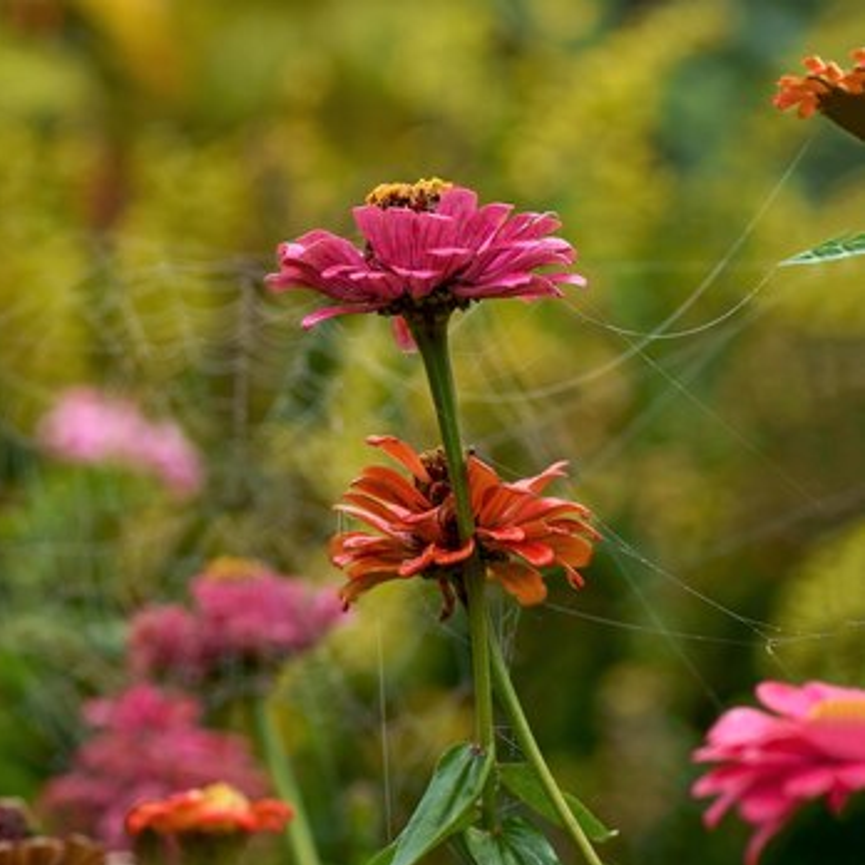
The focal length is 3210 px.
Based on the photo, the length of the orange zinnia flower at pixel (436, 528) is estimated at 2.0 inches.
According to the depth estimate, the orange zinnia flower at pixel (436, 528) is 23.8 inches from the camera.
